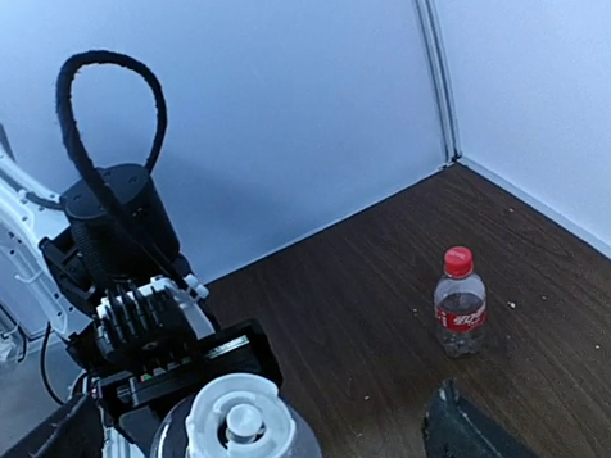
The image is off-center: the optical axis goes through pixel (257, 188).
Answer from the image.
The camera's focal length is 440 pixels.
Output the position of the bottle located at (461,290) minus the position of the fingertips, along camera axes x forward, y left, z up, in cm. (34.1, -22.1, -5.7)
